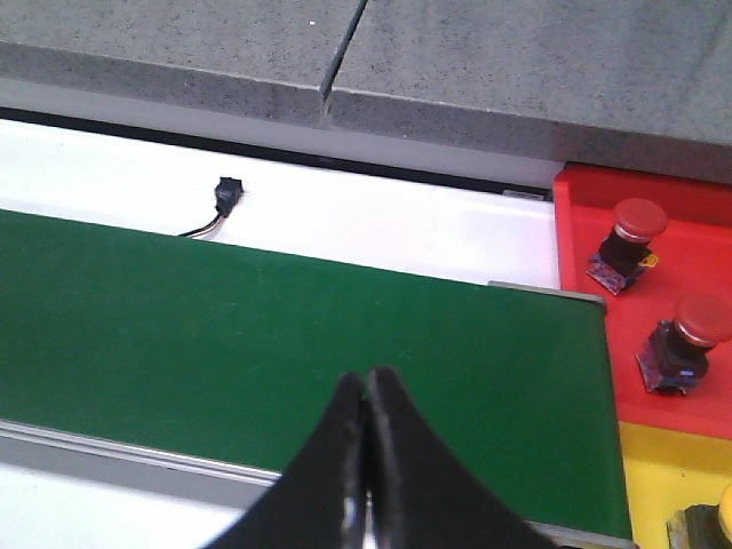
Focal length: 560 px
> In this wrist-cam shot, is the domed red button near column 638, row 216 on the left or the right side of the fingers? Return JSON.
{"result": "right"}
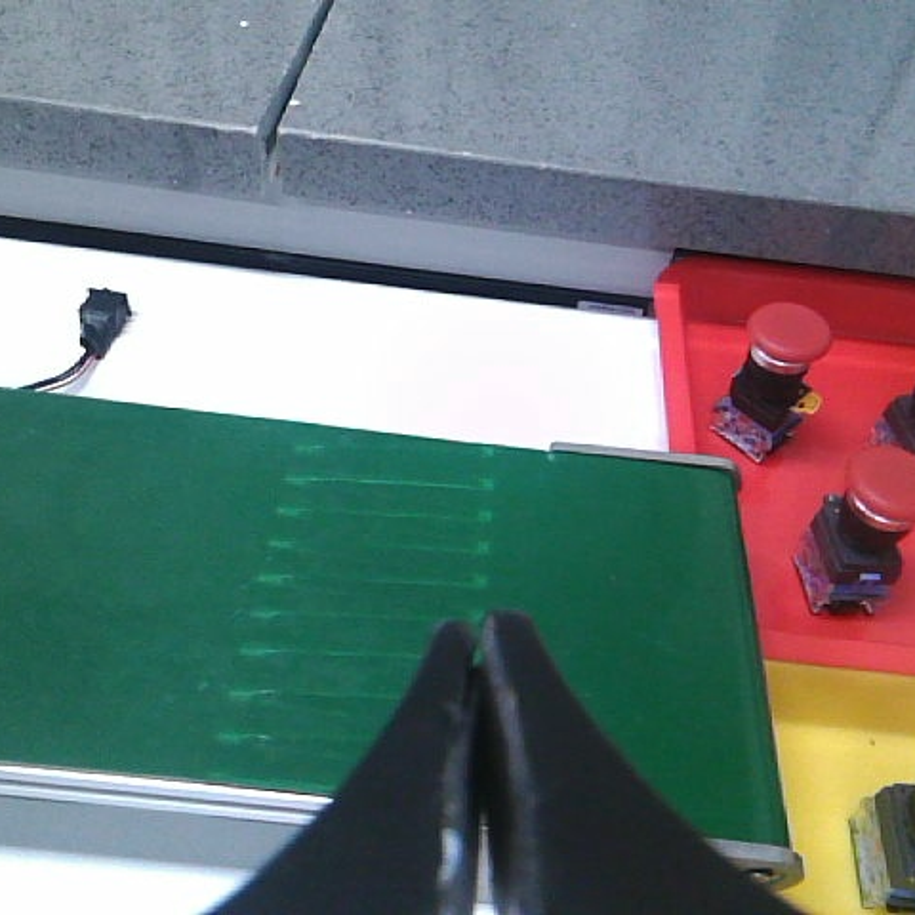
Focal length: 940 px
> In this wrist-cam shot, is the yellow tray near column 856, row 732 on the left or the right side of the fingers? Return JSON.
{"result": "right"}
